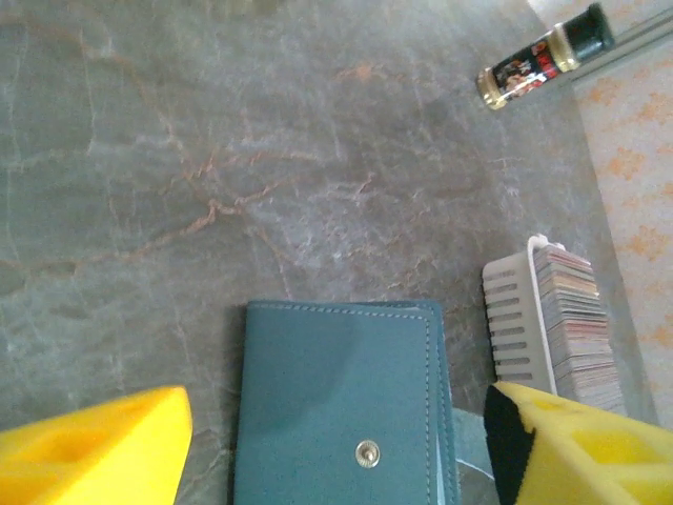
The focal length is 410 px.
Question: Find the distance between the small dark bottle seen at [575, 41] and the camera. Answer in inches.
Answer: 13.2 in

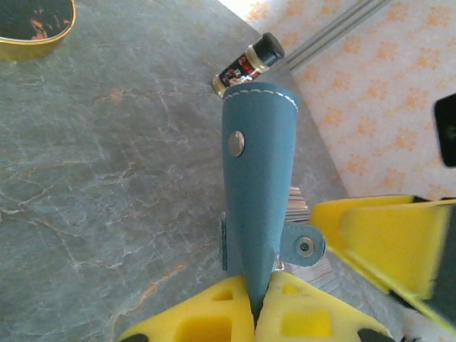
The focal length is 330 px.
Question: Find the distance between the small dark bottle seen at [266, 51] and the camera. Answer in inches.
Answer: 16.9 in

